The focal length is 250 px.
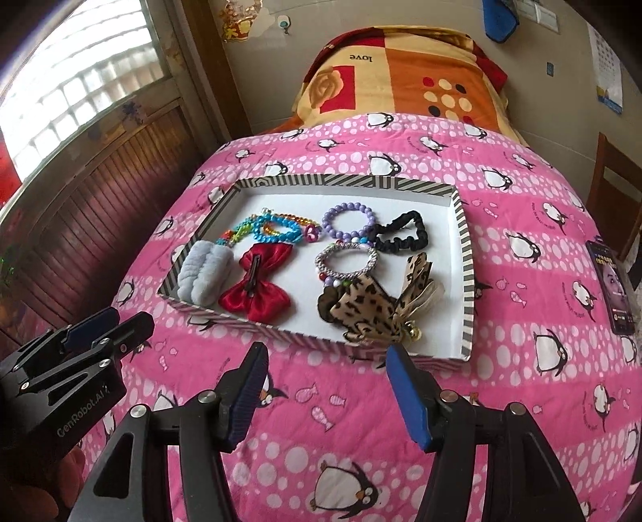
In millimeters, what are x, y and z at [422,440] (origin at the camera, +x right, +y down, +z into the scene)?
(31, 49, 63)

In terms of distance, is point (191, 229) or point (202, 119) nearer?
point (191, 229)

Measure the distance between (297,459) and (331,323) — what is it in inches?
5.00

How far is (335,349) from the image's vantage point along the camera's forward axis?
20.0 cm

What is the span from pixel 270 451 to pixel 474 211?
1.208 ft

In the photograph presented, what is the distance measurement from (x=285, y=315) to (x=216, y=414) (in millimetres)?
178

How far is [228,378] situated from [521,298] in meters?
0.280

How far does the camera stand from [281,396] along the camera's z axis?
200 mm

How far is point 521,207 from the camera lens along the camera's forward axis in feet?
0.880

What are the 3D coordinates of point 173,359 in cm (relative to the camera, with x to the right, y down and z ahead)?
(-17.1, 8.6, 23.7)

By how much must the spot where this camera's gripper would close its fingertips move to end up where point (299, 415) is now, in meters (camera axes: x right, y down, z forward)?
(-0.021, 0.074, 0.059)

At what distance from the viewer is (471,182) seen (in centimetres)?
31.1

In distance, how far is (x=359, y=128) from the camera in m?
0.408

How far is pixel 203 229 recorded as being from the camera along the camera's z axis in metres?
0.310

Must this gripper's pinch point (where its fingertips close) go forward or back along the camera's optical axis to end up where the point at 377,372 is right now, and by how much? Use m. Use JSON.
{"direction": "forward", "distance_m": 0.070}

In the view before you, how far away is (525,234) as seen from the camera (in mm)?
249

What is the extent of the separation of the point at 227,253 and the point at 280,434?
8.07 inches

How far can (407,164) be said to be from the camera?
0.350 metres

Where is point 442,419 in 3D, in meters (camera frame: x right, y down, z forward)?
(0.039, 0.044, 0.066)

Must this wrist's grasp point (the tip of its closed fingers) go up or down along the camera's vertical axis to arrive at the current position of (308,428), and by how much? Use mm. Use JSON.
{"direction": "down", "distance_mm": 82}

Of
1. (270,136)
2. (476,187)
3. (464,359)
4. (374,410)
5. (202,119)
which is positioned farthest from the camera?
(202,119)

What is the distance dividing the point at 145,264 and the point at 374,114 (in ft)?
1.649

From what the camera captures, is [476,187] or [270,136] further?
[270,136]

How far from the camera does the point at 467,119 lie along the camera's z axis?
372 mm

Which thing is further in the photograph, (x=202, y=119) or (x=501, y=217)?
(x=202, y=119)

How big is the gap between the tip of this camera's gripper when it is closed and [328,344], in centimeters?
6.3

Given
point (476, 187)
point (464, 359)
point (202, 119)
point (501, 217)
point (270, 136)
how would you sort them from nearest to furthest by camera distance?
1. point (464, 359)
2. point (501, 217)
3. point (476, 187)
4. point (270, 136)
5. point (202, 119)
